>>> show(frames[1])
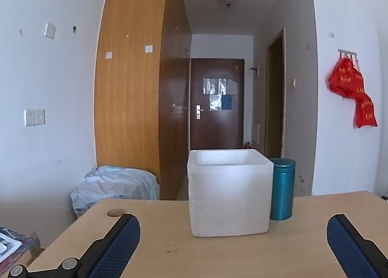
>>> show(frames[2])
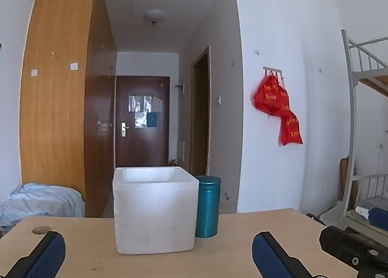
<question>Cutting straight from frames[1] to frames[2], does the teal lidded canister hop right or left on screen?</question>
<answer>left</answer>
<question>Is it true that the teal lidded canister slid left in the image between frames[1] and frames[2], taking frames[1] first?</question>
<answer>yes</answer>
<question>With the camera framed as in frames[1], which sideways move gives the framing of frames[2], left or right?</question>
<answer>right</answer>
